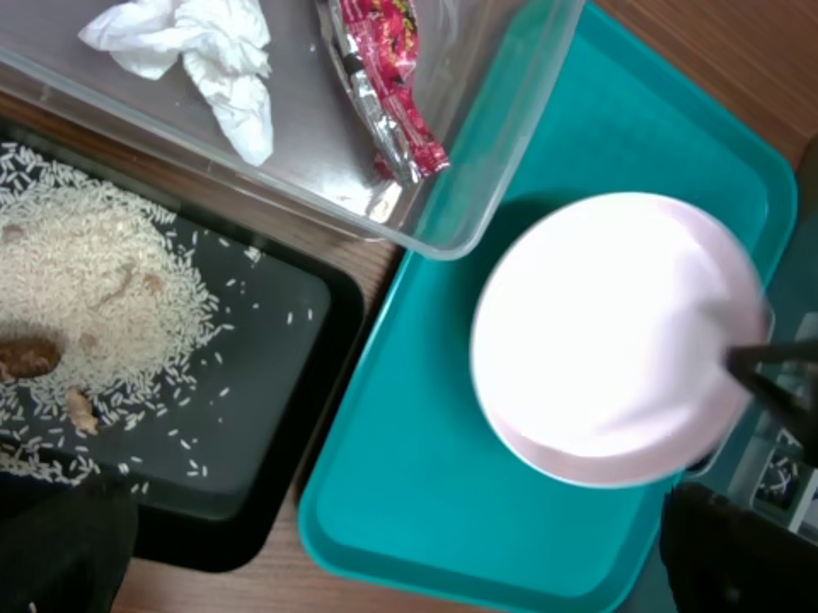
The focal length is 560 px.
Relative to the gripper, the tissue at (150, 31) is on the left.
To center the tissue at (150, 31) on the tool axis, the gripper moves 11.5 cm to the left and 7.5 cm up.
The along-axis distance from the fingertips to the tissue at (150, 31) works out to 21.2 cm.
